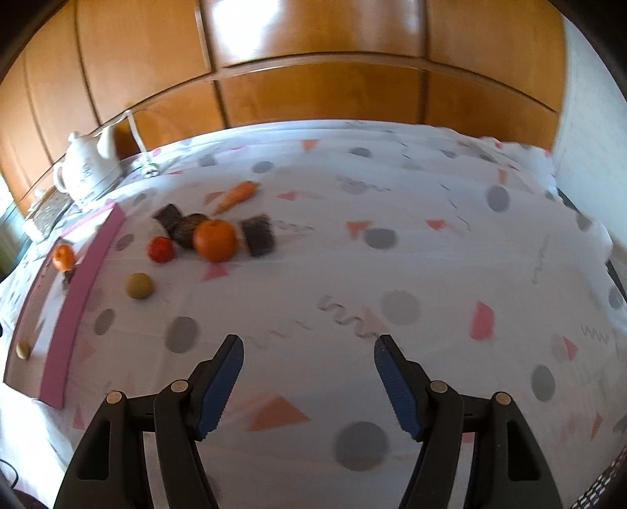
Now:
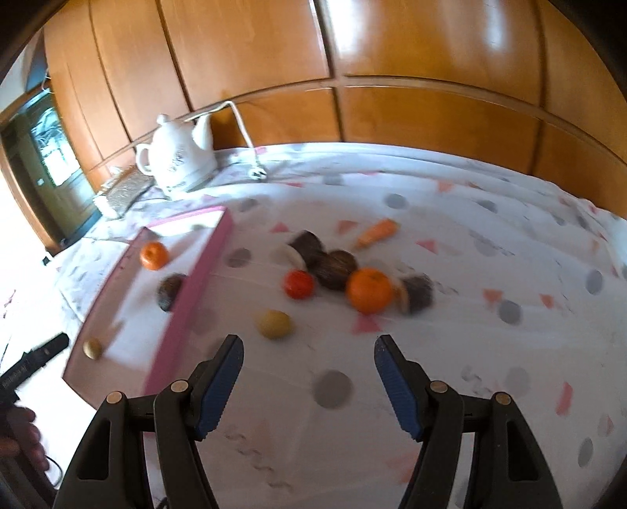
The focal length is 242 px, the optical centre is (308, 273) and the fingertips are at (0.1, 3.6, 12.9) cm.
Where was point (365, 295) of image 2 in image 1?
[206, 243]
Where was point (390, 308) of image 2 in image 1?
[239, 253]
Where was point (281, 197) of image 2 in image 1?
[164, 186]
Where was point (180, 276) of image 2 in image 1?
[75, 266]
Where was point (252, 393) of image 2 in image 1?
[121, 350]
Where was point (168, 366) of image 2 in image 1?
[68, 346]
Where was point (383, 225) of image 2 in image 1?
[241, 187]
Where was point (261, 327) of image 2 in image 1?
[129, 292]
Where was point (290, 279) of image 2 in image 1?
[152, 246]
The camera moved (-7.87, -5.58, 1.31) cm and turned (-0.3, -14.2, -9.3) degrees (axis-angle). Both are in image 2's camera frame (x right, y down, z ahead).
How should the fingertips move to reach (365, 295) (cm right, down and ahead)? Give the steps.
In image 1: (206, 243)
Lens distortion: too large to triangulate
Depth by eye ≈ 19.2 cm
Right of the camera = (x - centre x) * depth / focal length = (365 - 308) * 19.2 / 242 = 4.5 cm
Down from the camera = (y - centre y) * depth / focal length = (295 - 273) * 19.2 / 242 = 1.7 cm
Offset = (right, down, depth) - fingertips = (4.5, 1.7, 19.2) - (0.1, 3.6, 12.9) = (4.4, -1.9, 6.3) cm
Is that point where the fingertips would close? no
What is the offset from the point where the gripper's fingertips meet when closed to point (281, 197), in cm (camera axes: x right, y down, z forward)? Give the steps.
In image 1: (164, 186)
Lens distortion: too large to triangulate
Depth by eye ≈ 34.8 cm
Right of the camera ≈ -4.1 cm
Down from the camera ≈ -11.5 cm
Offset = (right, down, depth) - fingertips = (-4.1, -11.5, 34.8) - (0.1, 3.6, 12.9) = (-4.2, -15.1, 21.9) cm
Is that point where the fingertips would close? no
